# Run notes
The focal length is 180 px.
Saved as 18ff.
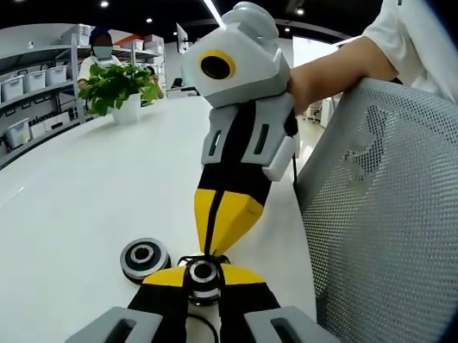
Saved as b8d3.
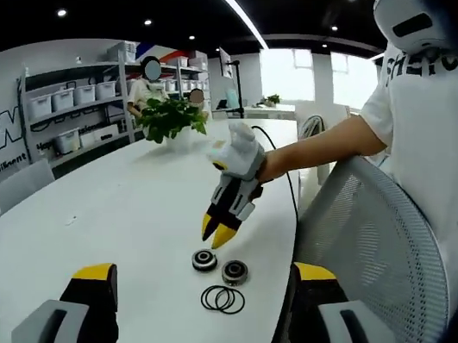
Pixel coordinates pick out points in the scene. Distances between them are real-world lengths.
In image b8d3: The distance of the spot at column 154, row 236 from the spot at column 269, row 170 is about 27.4 cm.
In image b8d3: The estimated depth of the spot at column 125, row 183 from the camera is 61.0 cm.
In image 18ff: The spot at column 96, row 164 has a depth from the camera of 32.3 cm.
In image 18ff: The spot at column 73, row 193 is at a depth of 22.4 cm.
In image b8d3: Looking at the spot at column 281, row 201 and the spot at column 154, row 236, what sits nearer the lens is the spot at column 154, row 236.
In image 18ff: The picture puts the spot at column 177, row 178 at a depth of 27.4 cm.
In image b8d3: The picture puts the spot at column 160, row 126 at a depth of 85.4 cm.
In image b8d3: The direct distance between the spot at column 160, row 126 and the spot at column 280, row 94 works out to 520.3 cm.
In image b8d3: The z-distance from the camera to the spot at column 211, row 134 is 127.1 cm.
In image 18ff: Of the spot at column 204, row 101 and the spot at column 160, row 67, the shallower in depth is the spot at column 204, row 101.
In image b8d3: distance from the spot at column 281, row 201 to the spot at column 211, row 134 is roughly 91.8 cm
